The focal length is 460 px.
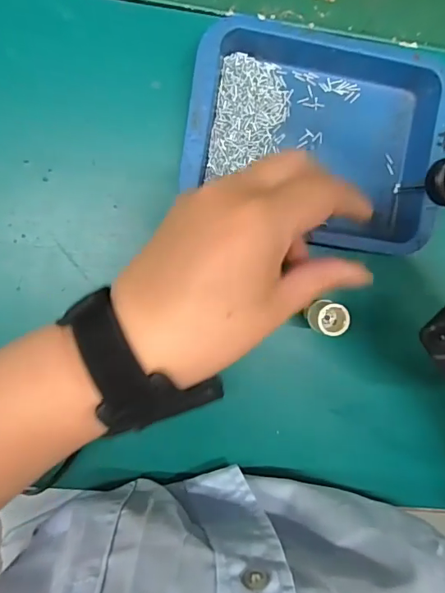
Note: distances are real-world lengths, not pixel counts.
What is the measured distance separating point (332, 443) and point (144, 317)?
0.637 ft

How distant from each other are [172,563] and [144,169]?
8.39 inches

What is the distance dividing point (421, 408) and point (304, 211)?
0.21 m

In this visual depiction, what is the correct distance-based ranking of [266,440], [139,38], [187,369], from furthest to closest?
1. [266,440]
2. [139,38]
3. [187,369]

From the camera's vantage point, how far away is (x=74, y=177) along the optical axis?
10.95 inches

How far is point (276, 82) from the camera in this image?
0.928ft

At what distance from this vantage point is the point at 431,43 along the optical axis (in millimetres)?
297

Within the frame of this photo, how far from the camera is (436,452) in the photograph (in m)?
0.32

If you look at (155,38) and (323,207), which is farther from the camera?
(155,38)

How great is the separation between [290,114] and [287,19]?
0.06 metres

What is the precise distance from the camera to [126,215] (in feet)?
0.94

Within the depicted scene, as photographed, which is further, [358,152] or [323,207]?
[358,152]

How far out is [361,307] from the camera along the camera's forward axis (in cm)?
32.5

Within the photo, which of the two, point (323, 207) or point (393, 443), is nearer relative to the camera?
point (323, 207)

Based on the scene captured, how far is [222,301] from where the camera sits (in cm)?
18.6

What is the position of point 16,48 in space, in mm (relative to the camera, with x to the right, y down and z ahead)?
(-121, -145, 265)

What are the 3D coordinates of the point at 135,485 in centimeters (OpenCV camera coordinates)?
(-5.3, 11.4, 27.7)

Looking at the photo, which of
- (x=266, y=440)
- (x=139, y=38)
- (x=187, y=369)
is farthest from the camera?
(x=266, y=440)

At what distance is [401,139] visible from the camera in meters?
0.30

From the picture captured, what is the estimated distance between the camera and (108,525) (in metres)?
0.23

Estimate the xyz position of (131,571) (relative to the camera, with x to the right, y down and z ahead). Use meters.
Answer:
(-0.039, 0.117, 0.197)

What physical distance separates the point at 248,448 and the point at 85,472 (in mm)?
108

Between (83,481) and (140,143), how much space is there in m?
0.22
